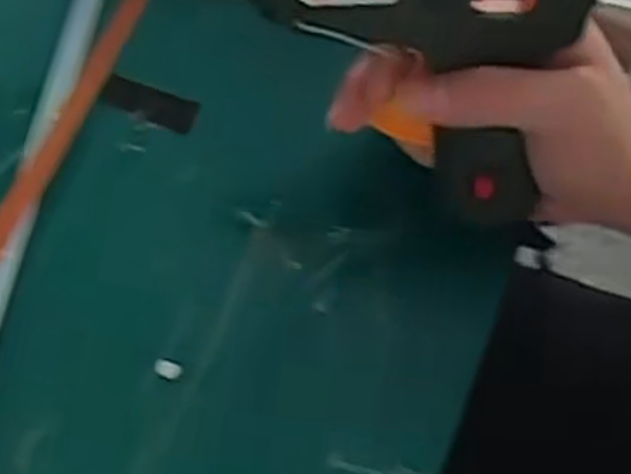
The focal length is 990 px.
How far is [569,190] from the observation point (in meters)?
0.386

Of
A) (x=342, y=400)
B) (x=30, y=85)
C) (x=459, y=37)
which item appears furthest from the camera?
(x=30, y=85)

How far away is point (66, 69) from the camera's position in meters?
0.442

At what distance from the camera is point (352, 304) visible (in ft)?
1.304

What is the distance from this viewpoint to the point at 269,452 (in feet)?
1.228

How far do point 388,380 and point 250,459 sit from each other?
2.42 inches

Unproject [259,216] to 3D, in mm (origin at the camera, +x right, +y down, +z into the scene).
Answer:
(-23, -9, 411)

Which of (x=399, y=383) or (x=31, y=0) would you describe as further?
(x=31, y=0)

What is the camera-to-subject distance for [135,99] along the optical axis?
1.382ft

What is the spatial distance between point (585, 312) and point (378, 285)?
0.673ft

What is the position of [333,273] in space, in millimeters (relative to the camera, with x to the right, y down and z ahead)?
(7, 15, 401)

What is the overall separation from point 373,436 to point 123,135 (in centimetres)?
16.2

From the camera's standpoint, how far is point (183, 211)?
40.9 centimetres

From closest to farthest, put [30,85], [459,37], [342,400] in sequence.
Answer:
[459,37] → [342,400] → [30,85]

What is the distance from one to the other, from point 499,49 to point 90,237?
17.3cm

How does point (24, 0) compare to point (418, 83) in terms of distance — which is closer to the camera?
point (418, 83)

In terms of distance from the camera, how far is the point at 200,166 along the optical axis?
1.373 feet

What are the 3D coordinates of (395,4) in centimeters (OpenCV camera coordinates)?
(2.6, -7.6, 33.1)

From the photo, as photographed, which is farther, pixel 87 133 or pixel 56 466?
pixel 87 133

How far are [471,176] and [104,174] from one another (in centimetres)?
14.8

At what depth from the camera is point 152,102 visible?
0.422 metres

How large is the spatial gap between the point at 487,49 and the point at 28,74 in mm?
204

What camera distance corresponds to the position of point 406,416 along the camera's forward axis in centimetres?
38.2
